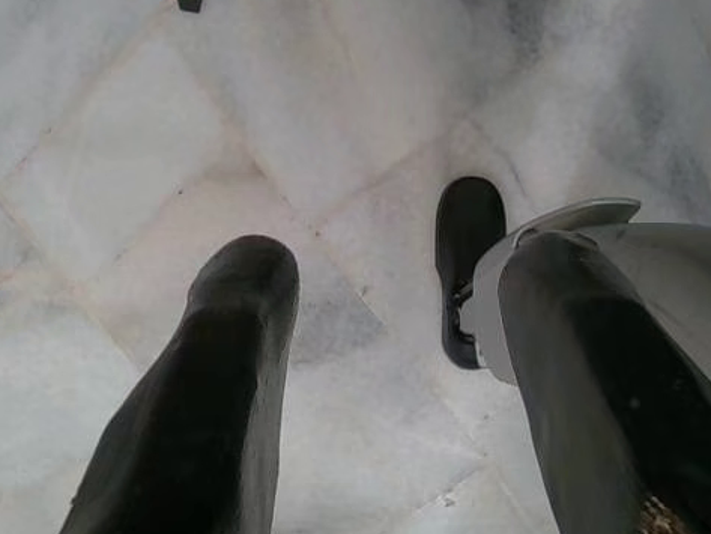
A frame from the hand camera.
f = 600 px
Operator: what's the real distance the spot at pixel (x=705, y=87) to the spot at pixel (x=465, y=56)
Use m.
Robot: 0.243
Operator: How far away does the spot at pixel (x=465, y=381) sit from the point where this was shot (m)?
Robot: 0.644
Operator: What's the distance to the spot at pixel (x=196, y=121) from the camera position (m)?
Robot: 0.623
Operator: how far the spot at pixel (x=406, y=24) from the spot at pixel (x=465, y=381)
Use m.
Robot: 0.374
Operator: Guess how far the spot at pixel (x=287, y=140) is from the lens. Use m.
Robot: 0.622
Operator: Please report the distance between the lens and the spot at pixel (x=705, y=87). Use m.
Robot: 0.596
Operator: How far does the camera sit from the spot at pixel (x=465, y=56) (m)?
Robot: 0.602
